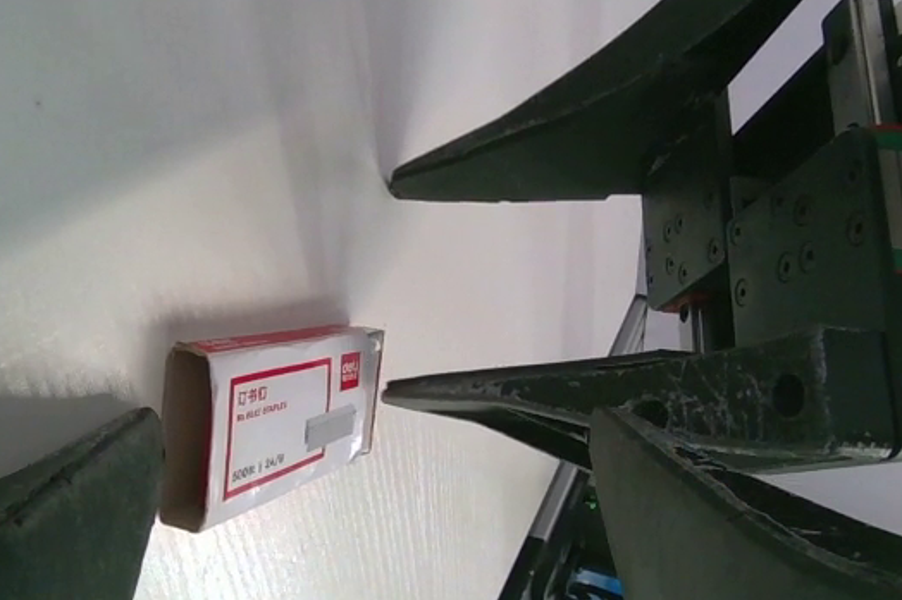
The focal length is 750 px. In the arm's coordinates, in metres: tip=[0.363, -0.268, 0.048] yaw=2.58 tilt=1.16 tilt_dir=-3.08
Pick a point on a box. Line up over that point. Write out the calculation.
Box: at (267, 392)
Where the gripper would land: (249, 397)
Gap right in the picture ≈ 0.007 m
Gap up in the picture ≈ -0.002 m
Picture right, in the arm's axes = (cos(yaw), sin(yaw)) = (cos(2.58), sin(2.58)) = (-0.846, 0.533)
Picture up, in the arm's axes = (-sin(yaw), cos(yaw)) = (-0.533, -0.846)
Move = gap right × picture right + gap up × picture up = 0.007 × (-0.846, 0.533) + (-0.002) × (-0.533, -0.846) = (-0.005, 0.005) m
New position = tip + move = (0.363, -0.268) + (-0.005, 0.005) = (0.358, -0.263) m
Distance to move = √((-0.005)² + 0.005²) = 0.007 m
Lined up before the move (within 0.02 m)? 0.007 < 0.02, so yes
